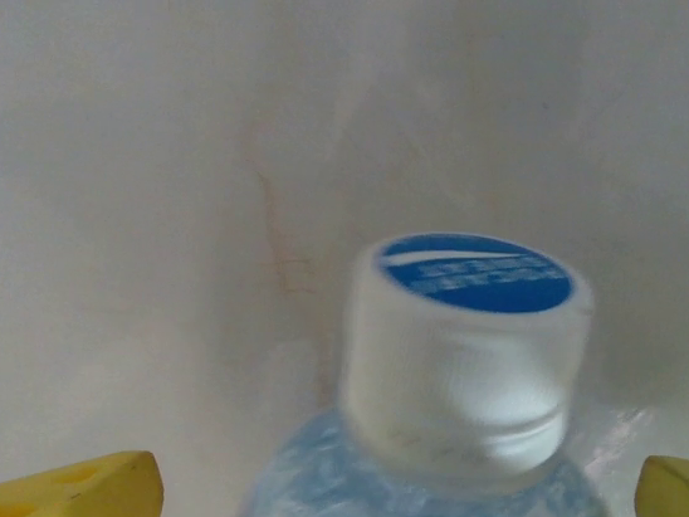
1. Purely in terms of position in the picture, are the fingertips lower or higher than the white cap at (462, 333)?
lower
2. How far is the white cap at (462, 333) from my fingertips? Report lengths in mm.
36 mm
